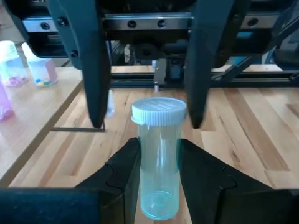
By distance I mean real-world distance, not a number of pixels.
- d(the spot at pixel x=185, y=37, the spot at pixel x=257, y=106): 44.4 cm
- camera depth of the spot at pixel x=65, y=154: 37.9 cm
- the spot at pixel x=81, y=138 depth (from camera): 41.4 cm
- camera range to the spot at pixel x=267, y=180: 31.8 cm
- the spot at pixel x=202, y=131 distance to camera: 42.3 cm
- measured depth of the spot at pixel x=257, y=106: 49.3 cm
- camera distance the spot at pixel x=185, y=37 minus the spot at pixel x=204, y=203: 4.7 cm
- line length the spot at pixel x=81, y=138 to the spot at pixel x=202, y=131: 25.3 cm
